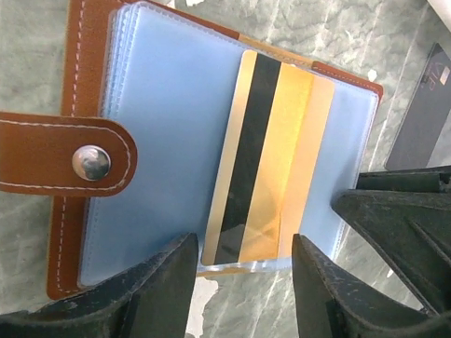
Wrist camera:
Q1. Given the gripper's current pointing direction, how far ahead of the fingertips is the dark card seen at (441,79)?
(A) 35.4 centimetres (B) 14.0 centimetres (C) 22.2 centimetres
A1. B

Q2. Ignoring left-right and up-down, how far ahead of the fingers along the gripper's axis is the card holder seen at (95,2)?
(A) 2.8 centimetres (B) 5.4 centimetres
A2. A

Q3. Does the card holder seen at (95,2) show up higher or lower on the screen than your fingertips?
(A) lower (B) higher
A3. B

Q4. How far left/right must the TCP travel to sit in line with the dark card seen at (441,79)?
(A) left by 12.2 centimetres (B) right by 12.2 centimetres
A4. B

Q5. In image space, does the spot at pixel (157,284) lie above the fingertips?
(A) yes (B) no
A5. B

